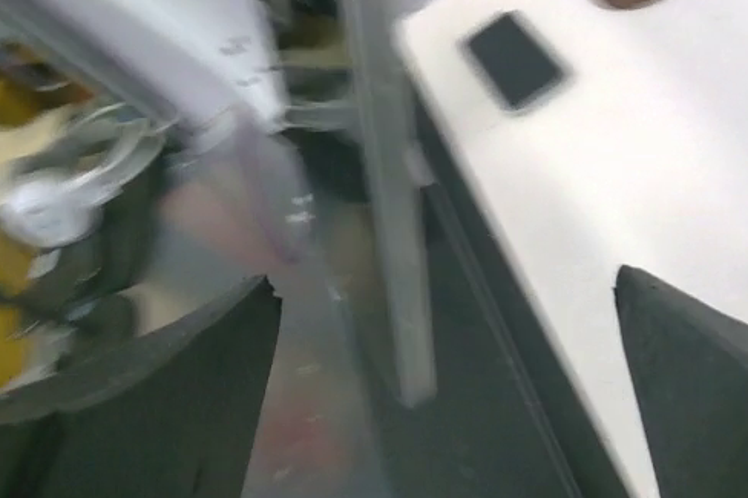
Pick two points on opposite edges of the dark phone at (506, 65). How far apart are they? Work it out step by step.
Actual size ≈ 6.6 cm
Opposite edges: (488, 79), (540, 41)
Size in the image = √((540 − 488)² + (79 − 41)²) = 64 px
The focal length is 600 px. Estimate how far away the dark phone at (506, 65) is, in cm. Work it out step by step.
Depth = focal length × actual size ÷ size in the image = 600 × 6.6 ÷ 64 = 61.9 cm
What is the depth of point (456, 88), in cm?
64.7
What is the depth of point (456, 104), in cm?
63.4
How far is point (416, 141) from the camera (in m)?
0.632
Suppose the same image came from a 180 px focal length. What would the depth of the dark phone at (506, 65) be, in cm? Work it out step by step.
Depth = focal length × actual size ÷ size in the image = 180 × 6.6 ÷ 64 = 18.6 cm
